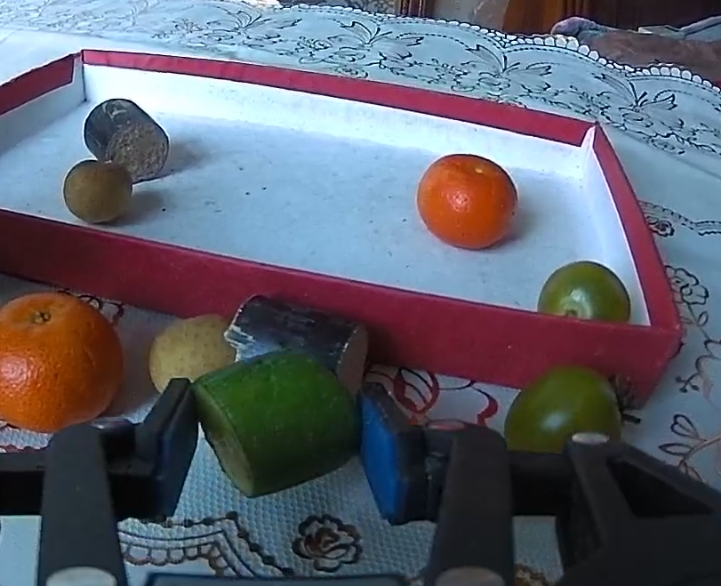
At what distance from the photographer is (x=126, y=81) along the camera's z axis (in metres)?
0.371

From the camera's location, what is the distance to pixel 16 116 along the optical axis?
0.321m

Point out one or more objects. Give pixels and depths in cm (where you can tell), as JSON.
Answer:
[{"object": "small yellow fruit", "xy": [188, 350], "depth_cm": 18.4}, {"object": "dark cylinder", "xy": [295, 338]}, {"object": "green fruit", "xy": [562, 408], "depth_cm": 17.6}]

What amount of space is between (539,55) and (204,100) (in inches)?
13.84

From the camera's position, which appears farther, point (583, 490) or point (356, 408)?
point (356, 408)

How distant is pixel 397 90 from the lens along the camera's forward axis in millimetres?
354

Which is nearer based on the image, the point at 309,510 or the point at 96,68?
the point at 309,510

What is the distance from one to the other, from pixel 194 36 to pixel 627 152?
36.7cm

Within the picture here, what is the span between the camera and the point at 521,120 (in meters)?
0.349

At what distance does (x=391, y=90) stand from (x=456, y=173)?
0.349ft

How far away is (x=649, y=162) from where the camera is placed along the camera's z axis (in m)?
0.402

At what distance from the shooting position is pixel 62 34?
510 millimetres

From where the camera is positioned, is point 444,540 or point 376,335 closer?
point 444,540

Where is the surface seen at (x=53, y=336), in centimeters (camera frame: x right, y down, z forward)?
(-8.3, 1.3, 16.8)

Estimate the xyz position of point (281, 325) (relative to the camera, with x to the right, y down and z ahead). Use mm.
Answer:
(-22, 9, 184)

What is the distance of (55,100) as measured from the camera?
0.352m

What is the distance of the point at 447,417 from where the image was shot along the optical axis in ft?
0.673

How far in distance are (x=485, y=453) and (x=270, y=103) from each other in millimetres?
313
